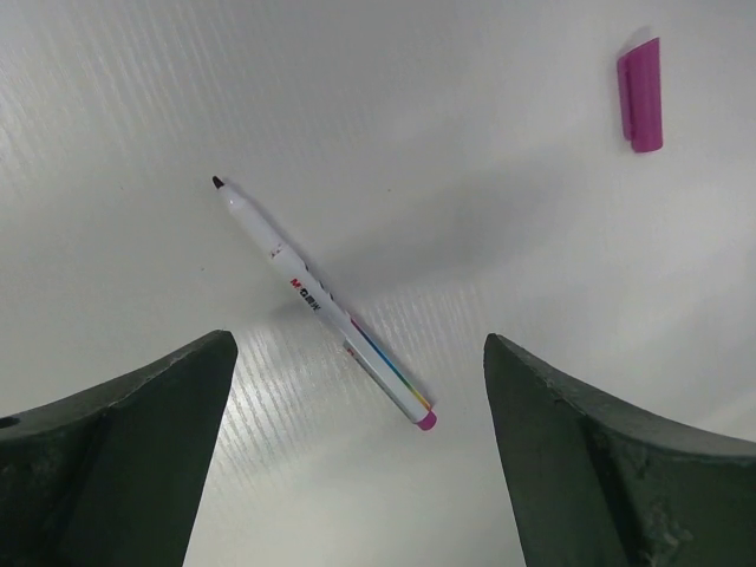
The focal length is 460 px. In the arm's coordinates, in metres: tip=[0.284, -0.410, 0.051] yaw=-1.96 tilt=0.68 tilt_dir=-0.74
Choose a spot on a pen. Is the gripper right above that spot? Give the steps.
Pen: pixel (363, 349)
Spot straight below the gripper: (355, 310)
Offset right in the picture ≈ 0.003 m
Offset up in the picture ≈ -0.016 m
Picture right, in the arm's axes = (cos(yaw), sin(yaw)) = (cos(-1.96), sin(-1.96)) = (-0.379, -0.925)
Picture up, in the arm's axes = (-sin(yaw), cos(yaw)) = (0.925, -0.379)
Move = offset right × picture right + offset up × picture up = 0.003 × (-0.379, -0.925) + (-0.016) × (0.925, -0.379) = (-0.016, 0.003) m
New position = tip + move = (0.284, -0.410) + (-0.016, 0.003) = (0.268, -0.407) m
Length of the move = √((-0.016)² + 0.003²) = 0.016 m
Lined up (within 0.02 m)? 0.016 < 0.02, so yes
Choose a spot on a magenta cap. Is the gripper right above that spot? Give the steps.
Magenta cap: pixel (639, 70)
Spot straight below the gripper: (355, 310)
Offset right in the picture ≈ 0.112 m
Offset up in the picture ≈ 0.093 m
Picture right, in the arm's axes = (cos(yaw), sin(yaw)) = (cos(-1.96), sin(-1.96)) = (-0.379, -0.925)
Picture up, in the arm's axes = (-sin(yaw), cos(yaw)) = (0.925, -0.379)
Move = offset right × picture right + offset up × picture up = 0.112 × (-0.379, -0.925) + 0.093 × (0.925, -0.379) = (0.044, -0.139) m
New position = tip + move = (0.284, -0.410) + (0.044, -0.139) = (0.328, -0.549) m
Length of the move = √(0.044² + (-0.139)²) = 0.146 m
Lined up (within 0.02 m)? 0.146 ≥ 0.02, so no
